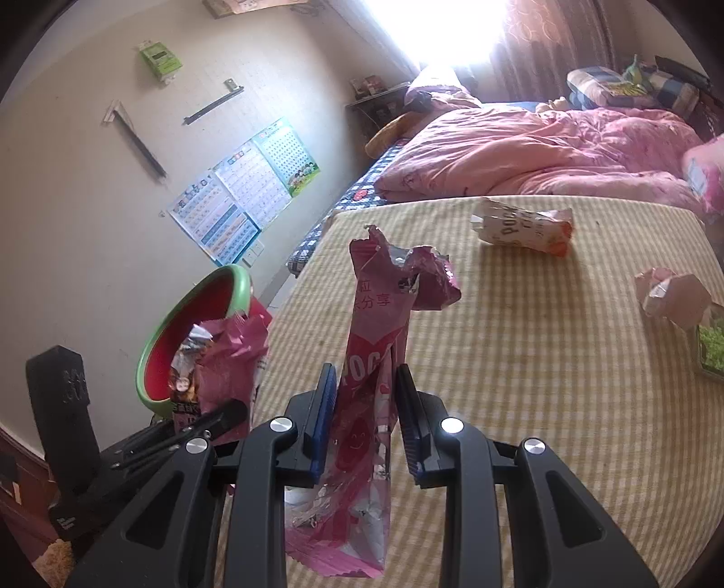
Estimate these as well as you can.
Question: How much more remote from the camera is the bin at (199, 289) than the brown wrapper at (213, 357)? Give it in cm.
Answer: Around 24 cm deeper.

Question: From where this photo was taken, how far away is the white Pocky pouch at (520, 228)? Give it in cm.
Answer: Roughly 21 cm from the viewpoint.

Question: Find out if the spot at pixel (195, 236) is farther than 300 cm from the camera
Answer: no

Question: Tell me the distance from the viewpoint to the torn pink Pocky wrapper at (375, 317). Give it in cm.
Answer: I'd estimate 10 cm.

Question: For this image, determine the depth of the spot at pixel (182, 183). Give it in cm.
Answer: I'd say 126 cm.

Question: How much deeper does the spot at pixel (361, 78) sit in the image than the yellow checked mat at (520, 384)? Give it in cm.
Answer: 200 cm behind.

